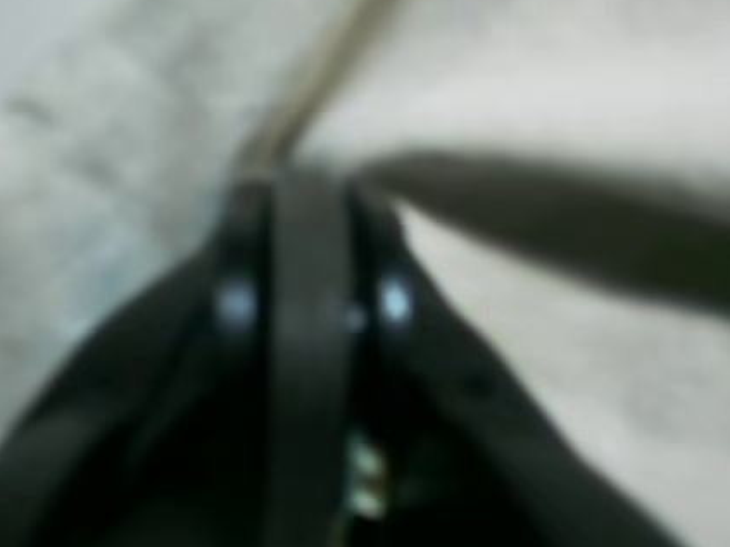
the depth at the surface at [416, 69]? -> 11.1 centimeters
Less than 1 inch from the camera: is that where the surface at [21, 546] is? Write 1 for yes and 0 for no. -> 0
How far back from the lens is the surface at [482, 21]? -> 11.0 centimeters
